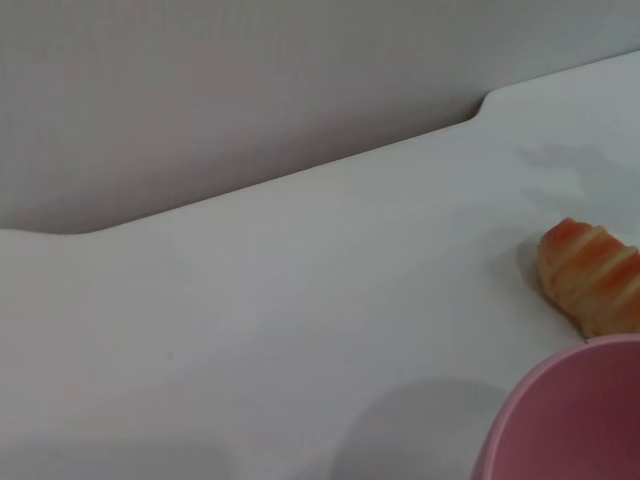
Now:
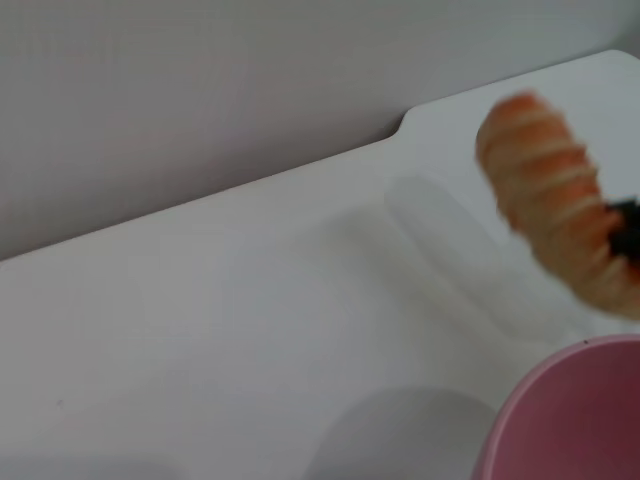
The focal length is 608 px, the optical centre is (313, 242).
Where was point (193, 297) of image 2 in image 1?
[285, 266]
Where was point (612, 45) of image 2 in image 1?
out of view
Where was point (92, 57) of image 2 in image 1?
[200, 37]
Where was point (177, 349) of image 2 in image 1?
[272, 313]
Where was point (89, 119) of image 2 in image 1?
[193, 96]
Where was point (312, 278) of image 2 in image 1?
[396, 252]
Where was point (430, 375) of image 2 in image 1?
[514, 349]
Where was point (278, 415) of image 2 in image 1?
[367, 378]
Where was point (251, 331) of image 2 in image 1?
[340, 299]
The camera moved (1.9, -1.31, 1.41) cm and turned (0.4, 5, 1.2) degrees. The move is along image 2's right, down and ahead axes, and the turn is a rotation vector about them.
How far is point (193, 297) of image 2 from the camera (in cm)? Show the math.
Same point in image 1: (285, 266)
Lens distortion: small
Without the rotation = (285, 266) rotated by (-0.4, -5, -1.2) degrees = (232, 272)
Shift in x = 232 - 193 = 39 px
Pixels from centre = 232 - 313 = -81 px
Depth = (focal length × move right - pixels from centre × move ahead) / shift = (608 × 1.9 - (-81) × 1.41) / 39 = (1155.2 - (-114.21)) / 39 = 1269.41 / 39 = 32.5 cm
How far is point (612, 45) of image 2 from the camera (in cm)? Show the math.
Same point in image 1: out of view, so can't triangulate
Depth ≈ 71.7 cm
